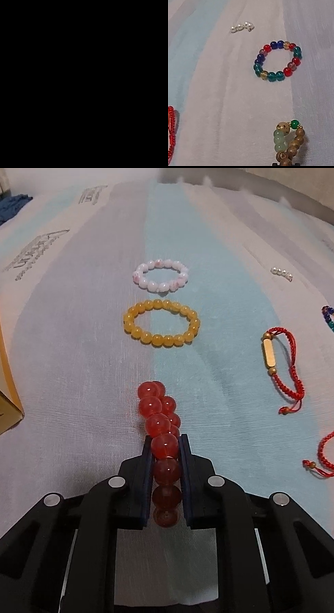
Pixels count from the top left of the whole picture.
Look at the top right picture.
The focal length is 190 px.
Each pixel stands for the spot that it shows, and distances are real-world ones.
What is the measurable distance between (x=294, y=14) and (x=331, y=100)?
186mm

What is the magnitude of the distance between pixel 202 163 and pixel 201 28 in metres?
0.324

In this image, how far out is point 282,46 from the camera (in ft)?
0.803

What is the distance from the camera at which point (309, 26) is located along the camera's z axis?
257 mm

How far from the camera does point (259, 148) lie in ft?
0.552

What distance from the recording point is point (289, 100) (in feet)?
0.619

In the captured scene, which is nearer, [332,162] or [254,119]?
[332,162]

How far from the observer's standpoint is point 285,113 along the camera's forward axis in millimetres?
180

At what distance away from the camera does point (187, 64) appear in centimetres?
32.7

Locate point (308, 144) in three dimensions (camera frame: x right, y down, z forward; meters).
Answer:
(0.050, 0.054, 0.152)

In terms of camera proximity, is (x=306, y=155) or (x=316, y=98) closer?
(x=306, y=155)

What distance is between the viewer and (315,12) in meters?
0.278

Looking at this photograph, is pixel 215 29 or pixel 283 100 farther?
pixel 215 29

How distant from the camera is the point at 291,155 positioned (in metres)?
0.121

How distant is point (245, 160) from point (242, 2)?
38.4cm

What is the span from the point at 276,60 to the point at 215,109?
0.316 ft

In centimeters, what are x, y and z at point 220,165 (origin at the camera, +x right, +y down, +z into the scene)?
(-3.3, 8.1, 17.3)
